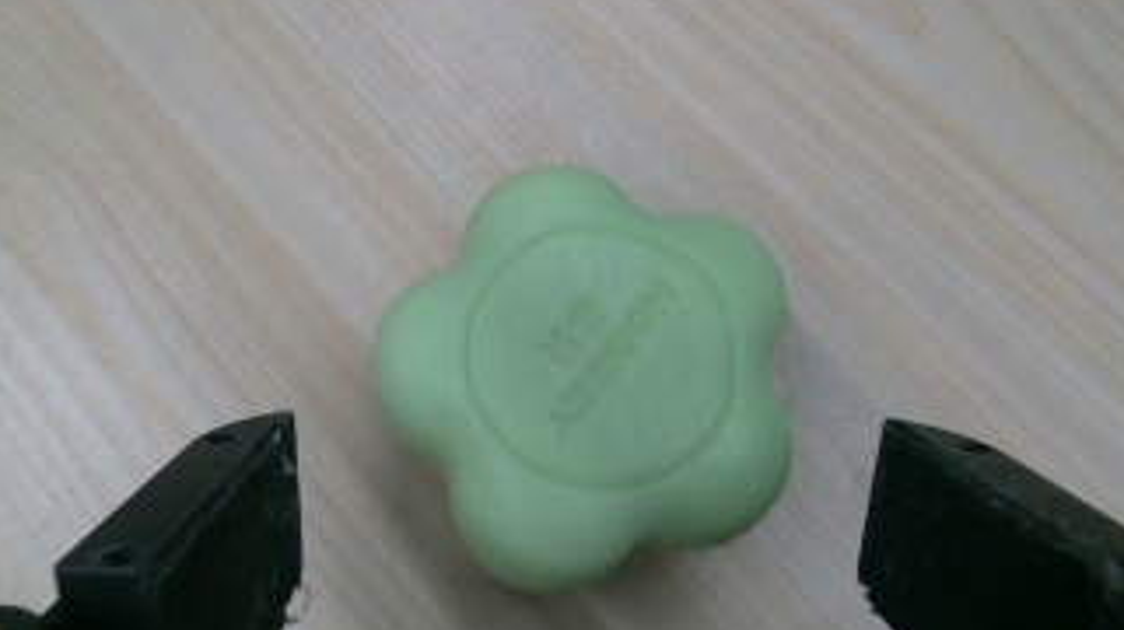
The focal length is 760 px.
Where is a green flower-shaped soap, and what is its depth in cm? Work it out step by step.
Location: (572, 355)
Endpoints: (396, 426), (781, 309)
Size in the image = √((781 - 396)² + (426 - 309)²) = 402 px
Physical size ≈ 6.0 cm
Depth = focal length · physical size / size in the image = 760 · 6.0 / 402 = 11.3 cm
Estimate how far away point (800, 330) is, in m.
0.15
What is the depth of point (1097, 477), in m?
0.14
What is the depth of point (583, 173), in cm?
11.8
